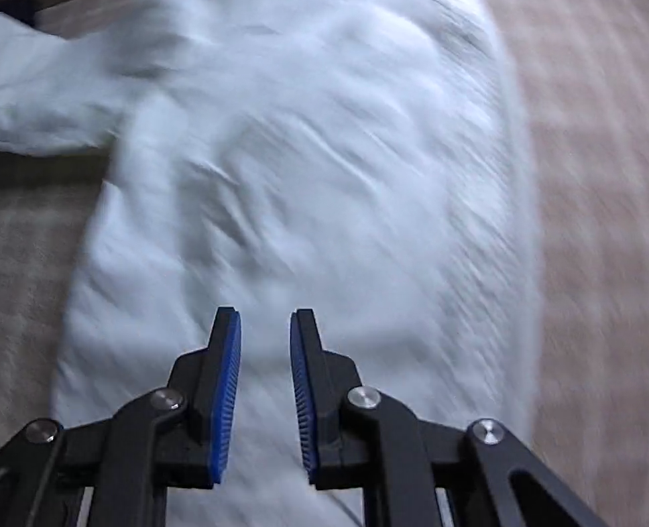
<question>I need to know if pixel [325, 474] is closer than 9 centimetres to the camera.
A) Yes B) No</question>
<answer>A</answer>
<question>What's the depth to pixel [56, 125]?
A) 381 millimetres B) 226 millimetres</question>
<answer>B</answer>
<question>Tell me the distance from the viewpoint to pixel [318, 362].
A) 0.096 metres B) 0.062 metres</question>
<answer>A</answer>
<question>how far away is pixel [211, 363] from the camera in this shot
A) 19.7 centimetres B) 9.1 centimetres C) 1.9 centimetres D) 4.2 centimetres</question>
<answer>B</answer>
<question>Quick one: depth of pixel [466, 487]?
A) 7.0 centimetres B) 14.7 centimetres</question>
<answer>A</answer>
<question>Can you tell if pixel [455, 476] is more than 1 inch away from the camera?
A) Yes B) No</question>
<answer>A</answer>
